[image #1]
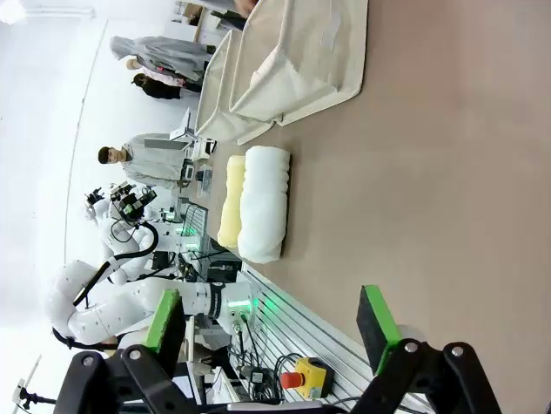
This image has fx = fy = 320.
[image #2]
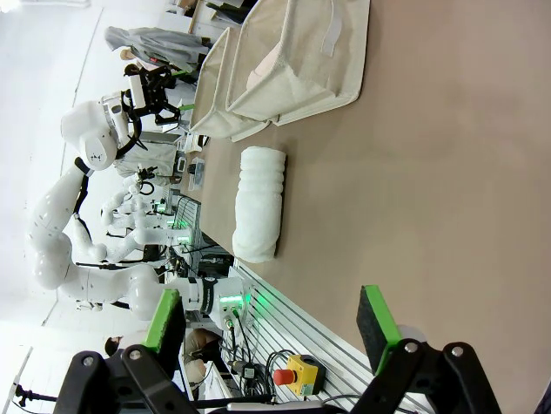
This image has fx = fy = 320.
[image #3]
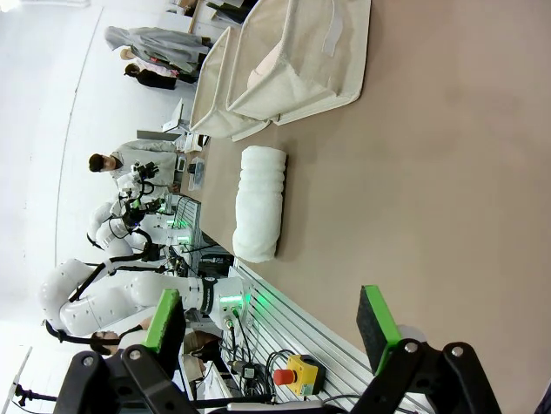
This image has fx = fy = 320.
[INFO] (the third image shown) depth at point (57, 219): 4.18 m.
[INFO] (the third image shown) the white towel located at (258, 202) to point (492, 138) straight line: 0.39 m.
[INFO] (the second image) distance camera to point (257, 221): 0.55 m.
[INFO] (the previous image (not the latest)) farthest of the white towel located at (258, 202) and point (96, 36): Point (96, 36).
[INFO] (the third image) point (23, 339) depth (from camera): 3.03 m.
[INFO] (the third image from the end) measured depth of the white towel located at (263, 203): 0.55 m.
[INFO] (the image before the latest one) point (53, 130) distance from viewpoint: 4.19 m.
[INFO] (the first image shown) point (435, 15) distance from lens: 0.28 m.
